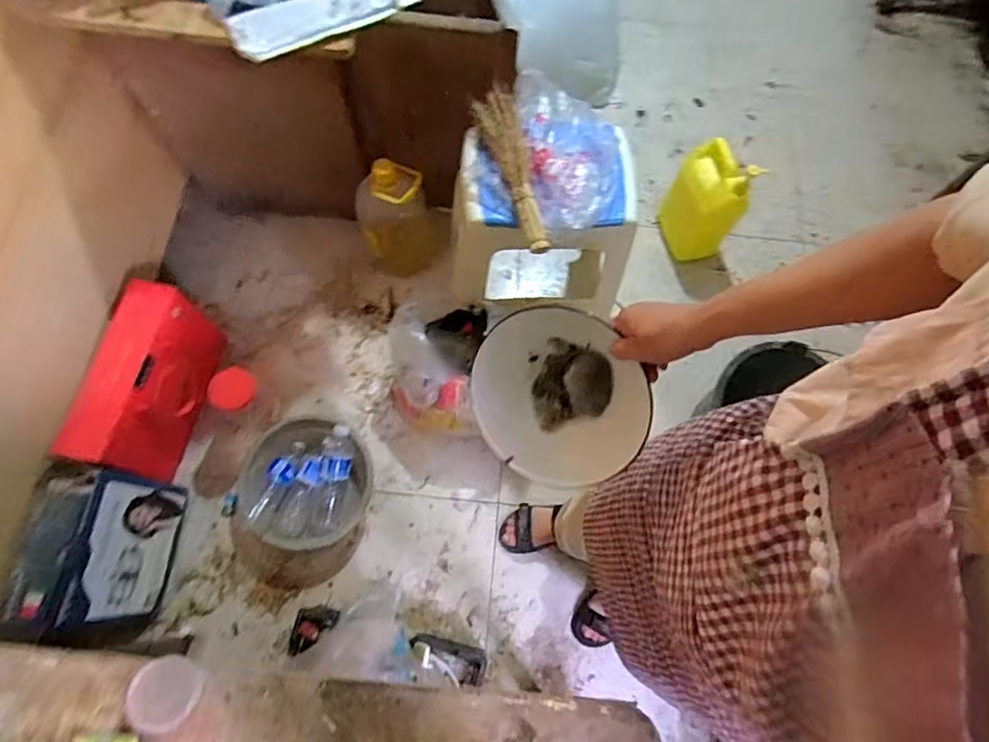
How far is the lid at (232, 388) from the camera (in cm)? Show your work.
Edges: (206, 389), (257, 389)
Actual size ~ 10.6 cm
Size in the image = 257 - 206 = 51 px
Focal length ~ 550 px
Distance = focal length * actual size / size in the image = 550 * 10.6 / 51 = 114.3 cm
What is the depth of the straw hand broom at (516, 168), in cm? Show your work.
Edges: (489, 89), (543, 252)
Actual size ~ 32.1 cm
Size in the image = sqrt((543 - 489)**2 + (252 - 89)**2) = 172 px
Distance = focal length * actual size / size in the image = 550 * 32.1 / 172 = 102.6 cm
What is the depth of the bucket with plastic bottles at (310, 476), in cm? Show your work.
Edges: (235, 488), (372, 487)
Actual size ~ 31.0 cm
Size in the image = sqrt((372 - 235)**2 + (488 - 487)**2) = 137 px
Distance = focal length * actual size / size in the image = 550 * 31.0 / 137 = 124.5 cm
